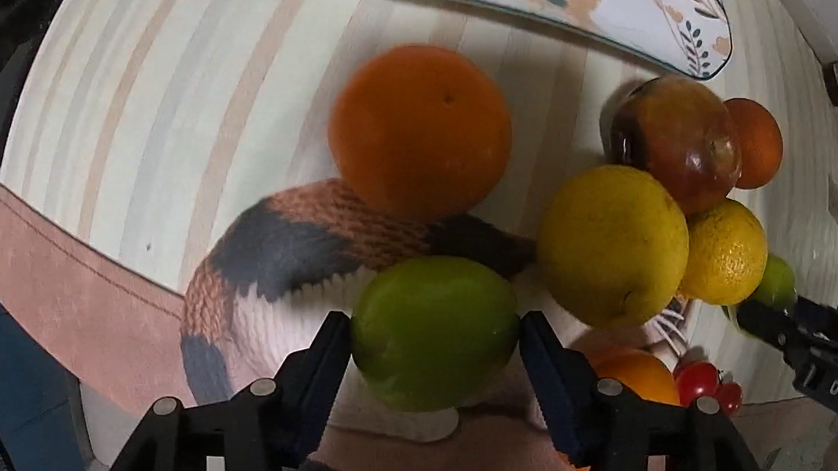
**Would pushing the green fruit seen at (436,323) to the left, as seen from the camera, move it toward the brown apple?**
no

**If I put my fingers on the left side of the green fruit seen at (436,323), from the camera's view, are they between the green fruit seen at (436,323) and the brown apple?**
no

